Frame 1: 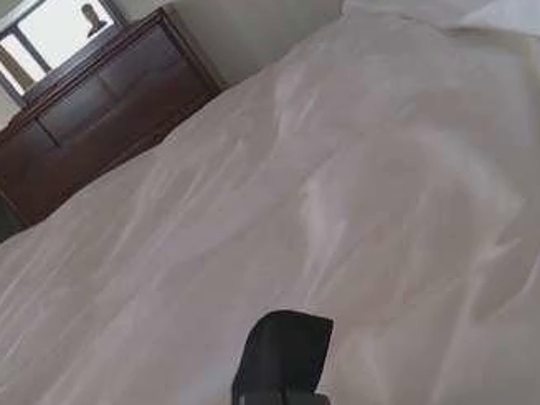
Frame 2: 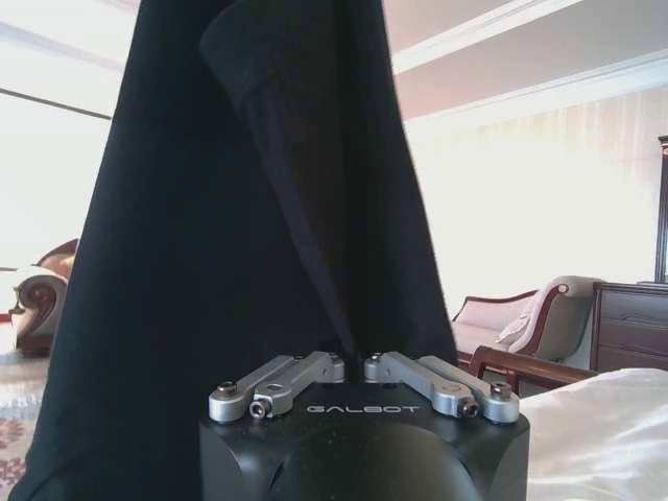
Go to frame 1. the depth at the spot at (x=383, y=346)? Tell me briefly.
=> Approximately 34.3cm.
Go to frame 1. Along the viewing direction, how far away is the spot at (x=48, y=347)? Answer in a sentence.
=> Its depth is about 67.5cm.
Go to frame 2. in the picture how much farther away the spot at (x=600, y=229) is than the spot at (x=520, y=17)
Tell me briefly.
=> By about 45.9cm.
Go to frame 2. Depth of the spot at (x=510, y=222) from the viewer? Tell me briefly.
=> Close to 357.5cm.
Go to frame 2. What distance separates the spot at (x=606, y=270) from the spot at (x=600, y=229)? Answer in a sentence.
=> It comes to 31.5cm.
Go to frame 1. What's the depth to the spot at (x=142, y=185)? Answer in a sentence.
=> I'd say 112.3cm.
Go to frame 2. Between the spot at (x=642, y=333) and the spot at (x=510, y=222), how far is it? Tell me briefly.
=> Straight line: 140.8cm.
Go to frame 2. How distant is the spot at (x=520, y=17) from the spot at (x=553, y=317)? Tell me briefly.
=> 193.9cm
